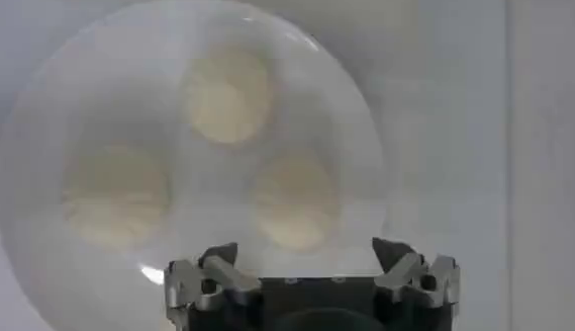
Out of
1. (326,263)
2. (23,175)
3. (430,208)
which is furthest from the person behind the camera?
(430,208)

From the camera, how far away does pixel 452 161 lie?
349mm

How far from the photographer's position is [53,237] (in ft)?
0.85

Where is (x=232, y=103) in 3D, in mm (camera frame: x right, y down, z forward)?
(-49, -55, 295)

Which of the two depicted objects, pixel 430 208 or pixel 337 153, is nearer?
pixel 337 153

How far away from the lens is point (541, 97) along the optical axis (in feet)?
1.14

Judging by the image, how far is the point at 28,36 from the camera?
0.27 meters

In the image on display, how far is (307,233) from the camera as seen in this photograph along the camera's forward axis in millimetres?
308

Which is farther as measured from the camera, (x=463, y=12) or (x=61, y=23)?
(x=463, y=12)

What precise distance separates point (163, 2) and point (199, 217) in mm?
179

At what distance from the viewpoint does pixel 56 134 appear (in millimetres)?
259

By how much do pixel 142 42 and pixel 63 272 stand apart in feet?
0.64

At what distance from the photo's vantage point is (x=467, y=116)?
35.3 cm

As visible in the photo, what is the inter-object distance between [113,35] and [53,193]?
13.4cm

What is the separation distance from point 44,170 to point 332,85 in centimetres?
24.6

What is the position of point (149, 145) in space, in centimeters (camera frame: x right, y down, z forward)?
(-11.8, -1.7, 28.1)

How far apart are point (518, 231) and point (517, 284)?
0.198 ft

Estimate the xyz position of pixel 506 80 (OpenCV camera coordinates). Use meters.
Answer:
(0.247, -0.095, 0.365)

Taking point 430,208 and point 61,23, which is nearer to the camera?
point 61,23

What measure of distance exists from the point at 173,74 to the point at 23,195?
14.8 centimetres

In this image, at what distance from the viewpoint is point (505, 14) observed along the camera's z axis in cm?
36.6

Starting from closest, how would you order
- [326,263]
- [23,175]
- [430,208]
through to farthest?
[23,175] < [326,263] < [430,208]

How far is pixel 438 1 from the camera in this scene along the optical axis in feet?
1.14
